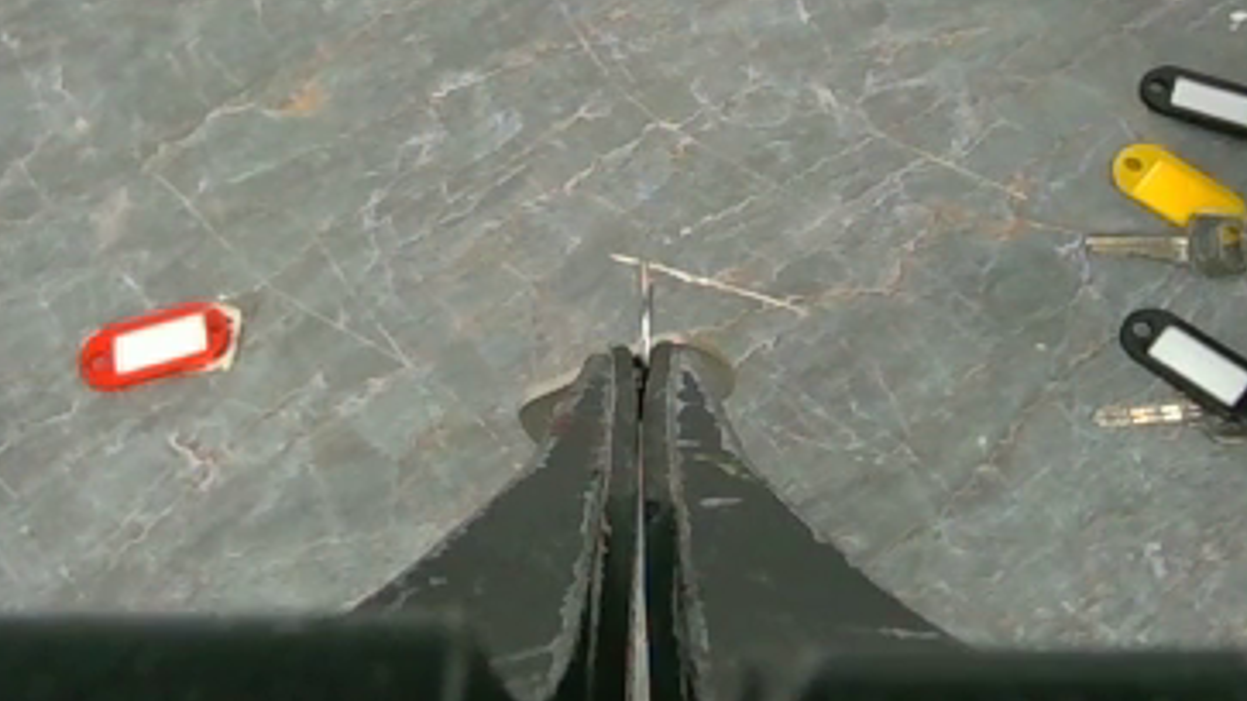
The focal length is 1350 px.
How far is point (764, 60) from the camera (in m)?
0.498
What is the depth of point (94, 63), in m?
0.509
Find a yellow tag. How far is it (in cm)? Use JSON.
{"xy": [1155, 180], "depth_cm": 45.9}
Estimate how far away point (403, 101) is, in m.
0.493
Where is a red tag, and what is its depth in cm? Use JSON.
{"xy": [183, 338], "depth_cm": 43.5}
